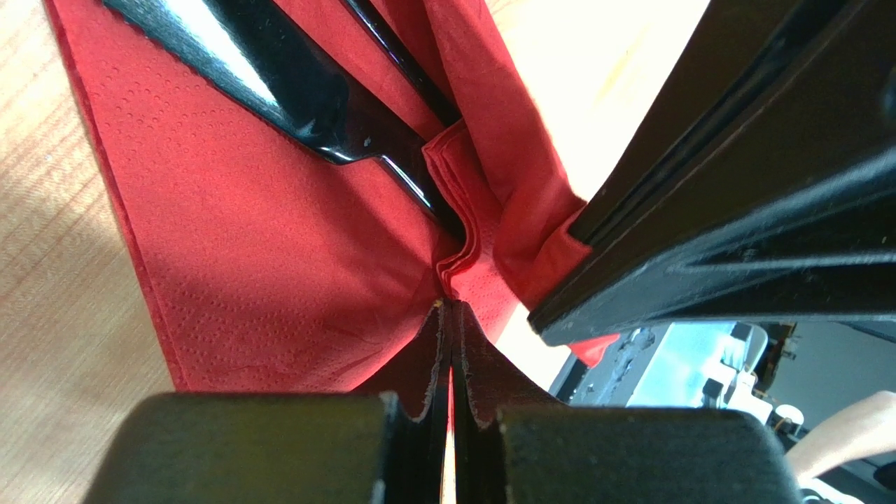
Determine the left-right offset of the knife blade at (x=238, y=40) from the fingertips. From here, 1.5 inches to the left.
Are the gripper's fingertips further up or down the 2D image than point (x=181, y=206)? In the 2D image, the gripper's fingertips appear further down.
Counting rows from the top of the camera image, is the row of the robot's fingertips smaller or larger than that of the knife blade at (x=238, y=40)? The row number is larger for the robot's fingertips.
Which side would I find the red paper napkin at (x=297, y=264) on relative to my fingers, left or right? The answer is left.
